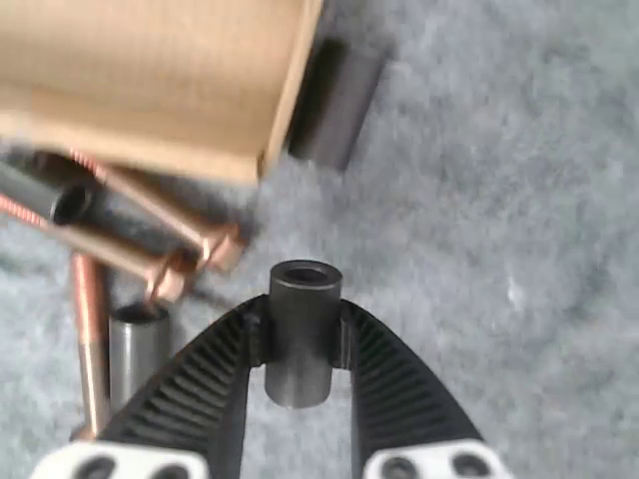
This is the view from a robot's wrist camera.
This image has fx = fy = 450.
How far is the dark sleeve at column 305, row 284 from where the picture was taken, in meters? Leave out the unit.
0.109

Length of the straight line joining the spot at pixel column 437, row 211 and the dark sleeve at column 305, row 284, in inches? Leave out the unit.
2.3

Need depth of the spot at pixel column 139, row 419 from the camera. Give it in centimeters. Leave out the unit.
8.2

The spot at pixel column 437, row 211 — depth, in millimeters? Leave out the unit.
144

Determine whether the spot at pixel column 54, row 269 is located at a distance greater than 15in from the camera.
No.

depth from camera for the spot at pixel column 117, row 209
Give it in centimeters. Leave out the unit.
14.8

